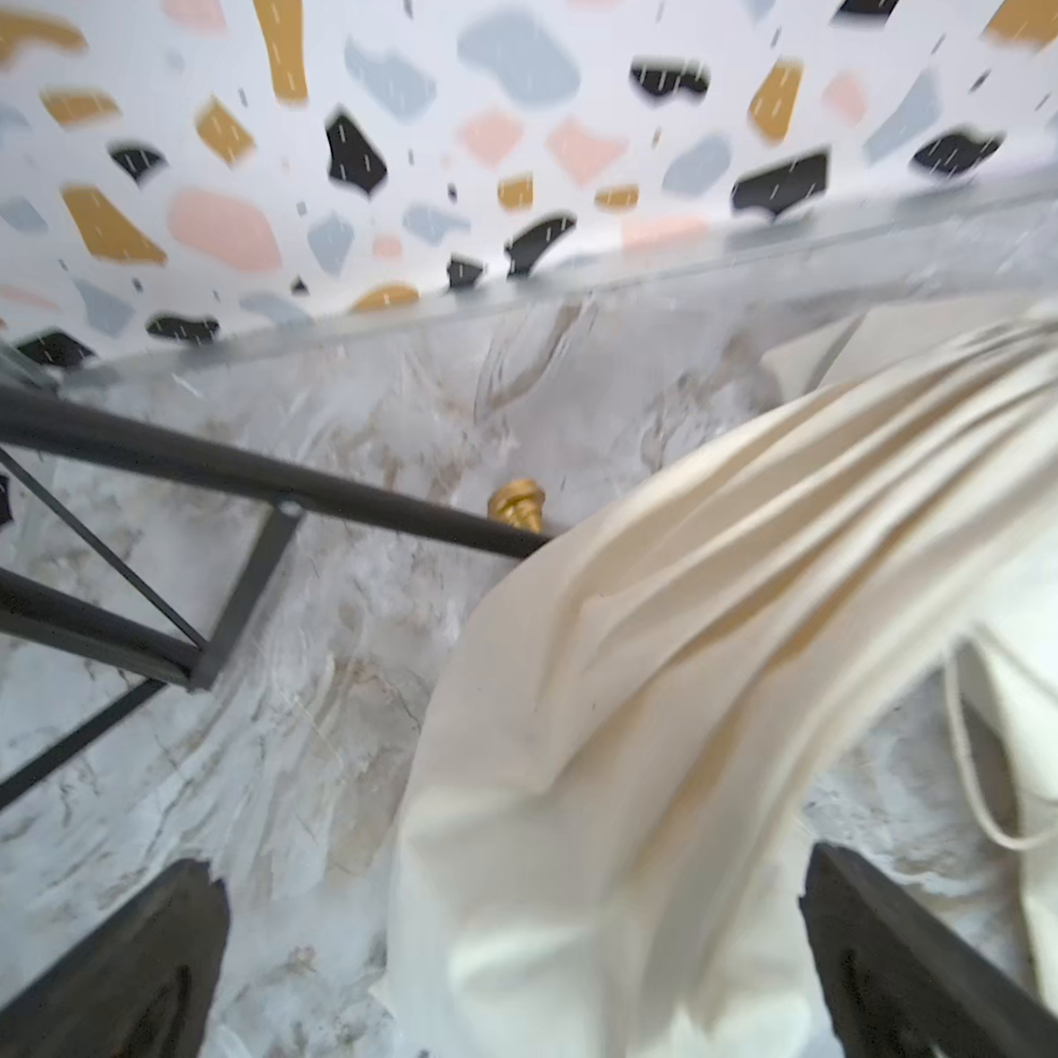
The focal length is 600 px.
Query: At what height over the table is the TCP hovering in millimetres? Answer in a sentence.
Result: The fingertips are 174 mm off the table.
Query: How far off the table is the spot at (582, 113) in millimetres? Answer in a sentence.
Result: Measured up from the table, the spot at (582, 113) is at 83 mm.
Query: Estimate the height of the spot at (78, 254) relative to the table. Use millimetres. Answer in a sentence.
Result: Measured up from the table, the spot at (78, 254) is at 78 mm.
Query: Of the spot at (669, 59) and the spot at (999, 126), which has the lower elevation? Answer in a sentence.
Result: The one that's lower is the spot at (999, 126).
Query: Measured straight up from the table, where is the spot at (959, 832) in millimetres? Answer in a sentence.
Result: The spot at (959, 832) is 0 mm above the table.
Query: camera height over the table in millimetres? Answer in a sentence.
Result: The camera is 280 mm above the table.
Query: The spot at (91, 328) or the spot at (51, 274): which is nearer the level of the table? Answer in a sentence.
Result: Of the spot at (91, 328) and the spot at (51, 274), the spot at (91, 328) is lower.
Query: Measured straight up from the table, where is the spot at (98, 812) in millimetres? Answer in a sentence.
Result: The spot at (98, 812) is 0 mm above the table.
